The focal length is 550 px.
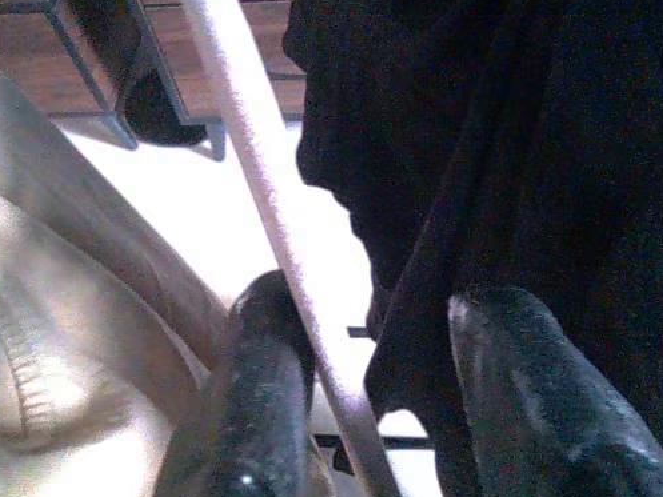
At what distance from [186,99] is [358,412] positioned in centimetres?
82.4

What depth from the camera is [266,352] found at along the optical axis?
7.1 cm

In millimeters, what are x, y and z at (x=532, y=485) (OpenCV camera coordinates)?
(24, 28, 64)

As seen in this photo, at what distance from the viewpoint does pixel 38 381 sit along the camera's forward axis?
0.557 feet

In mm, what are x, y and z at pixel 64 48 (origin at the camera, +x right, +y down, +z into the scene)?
(-413, -308, 829)

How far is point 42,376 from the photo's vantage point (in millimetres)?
173

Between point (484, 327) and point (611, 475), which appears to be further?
point (484, 327)

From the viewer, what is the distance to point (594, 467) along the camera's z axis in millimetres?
57

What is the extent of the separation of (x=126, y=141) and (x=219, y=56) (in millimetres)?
937

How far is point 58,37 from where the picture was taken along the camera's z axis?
820 mm

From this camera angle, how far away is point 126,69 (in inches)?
34.87

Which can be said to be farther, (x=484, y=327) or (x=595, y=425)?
(x=484, y=327)

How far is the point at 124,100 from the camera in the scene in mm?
891

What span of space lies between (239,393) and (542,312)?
0.048 m

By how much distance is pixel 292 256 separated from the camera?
0.244ft

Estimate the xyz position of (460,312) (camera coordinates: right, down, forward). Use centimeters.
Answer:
(2.2, 1.1, 9.3)

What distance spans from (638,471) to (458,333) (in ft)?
0.129

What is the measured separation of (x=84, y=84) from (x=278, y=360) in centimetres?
92.0

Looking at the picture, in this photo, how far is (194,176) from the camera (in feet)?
3.024
